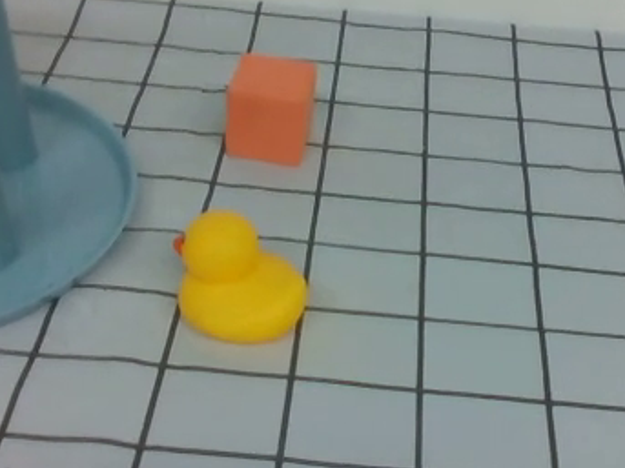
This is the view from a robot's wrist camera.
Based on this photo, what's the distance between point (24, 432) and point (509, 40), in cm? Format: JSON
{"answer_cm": 37.2}
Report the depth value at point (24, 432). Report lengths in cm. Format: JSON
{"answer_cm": 38.5}
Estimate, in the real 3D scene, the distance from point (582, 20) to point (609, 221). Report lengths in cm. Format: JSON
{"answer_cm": 18.3}
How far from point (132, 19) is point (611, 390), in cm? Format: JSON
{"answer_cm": 34.5}
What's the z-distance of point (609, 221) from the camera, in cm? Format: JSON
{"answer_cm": 50.4}
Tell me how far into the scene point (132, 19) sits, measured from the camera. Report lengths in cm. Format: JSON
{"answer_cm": 62.2}
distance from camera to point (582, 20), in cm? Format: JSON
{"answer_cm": 64.3}
